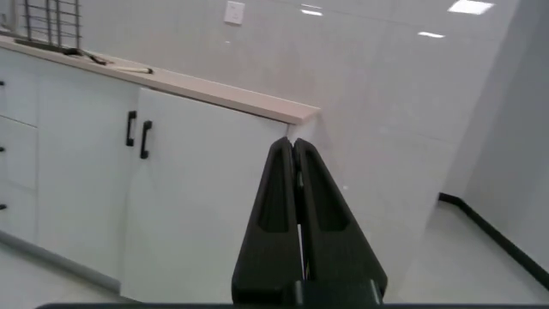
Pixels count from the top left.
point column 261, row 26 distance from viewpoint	124.3cm
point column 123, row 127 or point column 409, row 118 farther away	Point column 409, row 118
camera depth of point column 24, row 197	101.3cm
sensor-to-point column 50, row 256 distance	104.6cm
